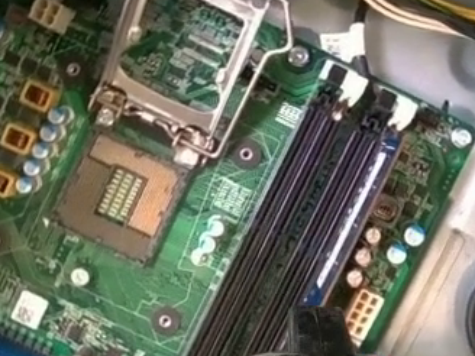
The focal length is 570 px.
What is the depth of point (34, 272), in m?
0.23
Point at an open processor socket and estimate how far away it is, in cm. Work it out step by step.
Position in the image: (122, 190)
Edges: (73, 175), (167, 219)
Span in the image = sqrt((167 - 73)^2 + (219 - 175)^2) = 104 px
Actual span ≈ 4.0 cm
Distance = focal length * actual span / span in the image = 570 * 4.0 / 104 = 21.9 cm
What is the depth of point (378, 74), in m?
0.23
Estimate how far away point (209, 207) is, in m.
0.23
